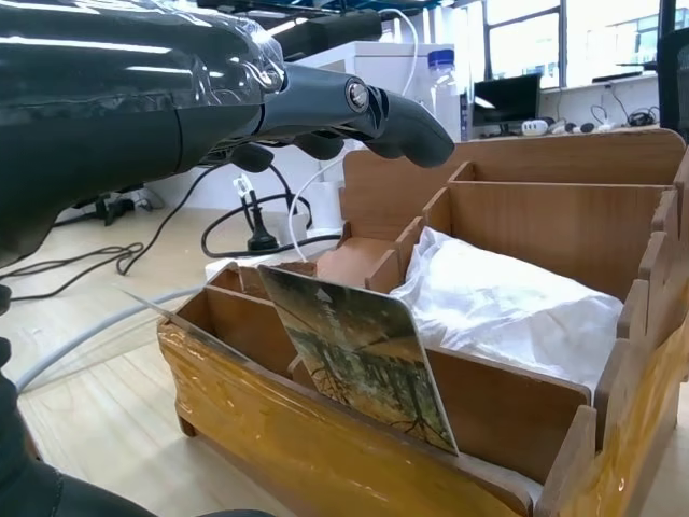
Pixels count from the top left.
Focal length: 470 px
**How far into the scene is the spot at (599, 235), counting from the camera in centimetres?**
19.4 centimetres

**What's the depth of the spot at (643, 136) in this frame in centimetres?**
18.9 centimetres

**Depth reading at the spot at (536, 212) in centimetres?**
20.8 centimetres

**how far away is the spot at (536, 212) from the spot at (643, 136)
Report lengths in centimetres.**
4.8 centimetres

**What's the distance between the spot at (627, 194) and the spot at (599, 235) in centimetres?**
1.9 centimetres

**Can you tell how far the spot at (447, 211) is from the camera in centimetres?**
23.6 centimetres

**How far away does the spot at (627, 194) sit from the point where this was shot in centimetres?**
18.3 centimetres

